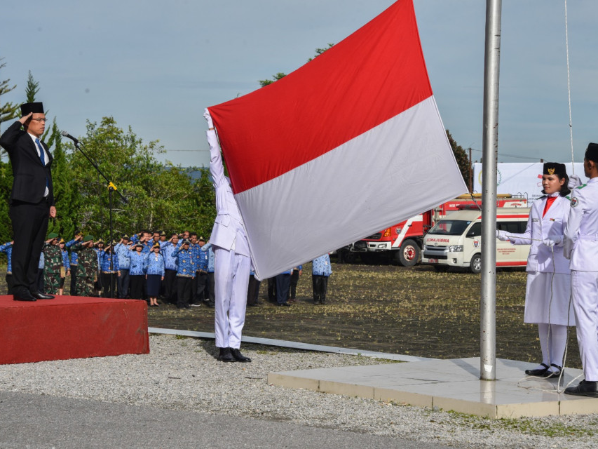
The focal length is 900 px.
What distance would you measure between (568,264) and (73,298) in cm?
540

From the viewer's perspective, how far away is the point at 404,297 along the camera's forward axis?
20.5 metres

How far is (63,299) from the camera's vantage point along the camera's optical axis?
31.8ft

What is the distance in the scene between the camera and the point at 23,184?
29.3 ft

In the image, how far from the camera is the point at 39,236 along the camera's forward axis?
915 centimetres

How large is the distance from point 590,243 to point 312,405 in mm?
2396

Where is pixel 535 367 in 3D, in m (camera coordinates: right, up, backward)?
(2.11, -1.27, -8.02)

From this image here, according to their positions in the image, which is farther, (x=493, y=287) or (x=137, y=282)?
(x=137, y=282)

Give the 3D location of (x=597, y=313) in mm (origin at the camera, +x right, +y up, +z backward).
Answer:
(2232, -663, -6722)

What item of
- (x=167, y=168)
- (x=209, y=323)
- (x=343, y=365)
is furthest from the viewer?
(x=167, y=168)

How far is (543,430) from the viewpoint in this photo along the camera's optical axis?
583 cm

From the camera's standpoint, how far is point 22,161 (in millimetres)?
8905

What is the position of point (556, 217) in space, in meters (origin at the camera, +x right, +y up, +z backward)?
(2.17, 0.06, -7.59)

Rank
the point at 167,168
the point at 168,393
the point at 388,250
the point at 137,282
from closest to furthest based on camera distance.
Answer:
the point at 168,393
the point at 137,282
the point at 388,250
the point at 167,168

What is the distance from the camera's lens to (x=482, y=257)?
715 cm

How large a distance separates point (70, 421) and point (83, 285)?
1359 centimetres

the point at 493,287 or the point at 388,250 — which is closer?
the point at 493,287

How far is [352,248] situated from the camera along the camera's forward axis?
37.2 meters

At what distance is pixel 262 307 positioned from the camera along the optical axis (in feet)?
58.3

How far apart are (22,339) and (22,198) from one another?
137cm

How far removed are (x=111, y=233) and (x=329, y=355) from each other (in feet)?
18.8

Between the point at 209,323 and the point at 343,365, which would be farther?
the point at 209,323

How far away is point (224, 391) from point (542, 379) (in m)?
2.60
